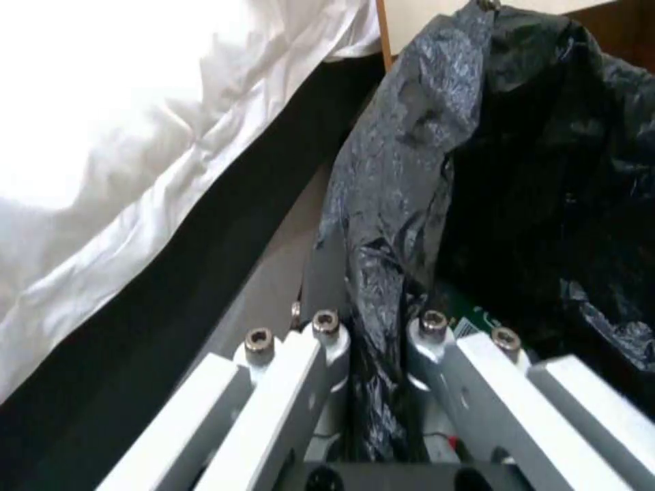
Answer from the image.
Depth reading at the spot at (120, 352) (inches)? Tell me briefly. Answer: 11.4 inches.
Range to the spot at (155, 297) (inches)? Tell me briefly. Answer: The depth is 12.4 inches.
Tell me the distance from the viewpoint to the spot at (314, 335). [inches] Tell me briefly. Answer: I'd estimate 4.0 inches.
